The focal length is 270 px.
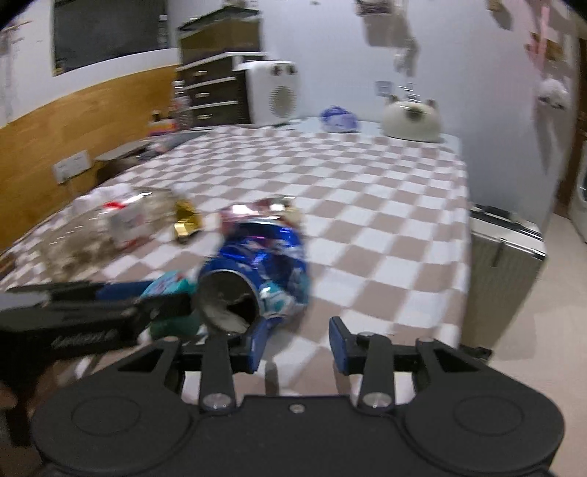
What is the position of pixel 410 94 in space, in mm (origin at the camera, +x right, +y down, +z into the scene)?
(305, -441, 613)

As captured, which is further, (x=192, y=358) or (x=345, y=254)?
(x=345, y=254)

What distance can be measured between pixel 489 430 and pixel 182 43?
1.318m

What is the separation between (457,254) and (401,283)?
7.1cm

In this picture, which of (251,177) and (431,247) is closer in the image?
(431,247)

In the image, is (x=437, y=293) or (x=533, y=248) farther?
(x=533, y=248)

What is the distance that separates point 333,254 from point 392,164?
29.9 centimetres

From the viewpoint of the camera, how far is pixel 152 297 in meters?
0.150

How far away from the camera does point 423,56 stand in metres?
0.637

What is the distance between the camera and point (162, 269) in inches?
10.61

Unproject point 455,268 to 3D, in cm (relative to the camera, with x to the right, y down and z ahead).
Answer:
(14.3, 1.2, 22.2)

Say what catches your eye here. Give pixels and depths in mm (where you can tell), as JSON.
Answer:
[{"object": "grey bin", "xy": [503, 272], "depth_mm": 666}, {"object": "blue bag", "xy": [339, 117], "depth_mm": 694}, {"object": "teal cap", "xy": [167, 284]}]

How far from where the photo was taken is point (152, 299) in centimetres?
14.8

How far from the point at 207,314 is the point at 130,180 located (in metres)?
0.529

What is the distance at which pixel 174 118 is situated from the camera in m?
0.959

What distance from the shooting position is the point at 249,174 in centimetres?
47.4

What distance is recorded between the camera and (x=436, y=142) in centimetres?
64.5

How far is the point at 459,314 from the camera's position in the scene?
18.1 centimetres
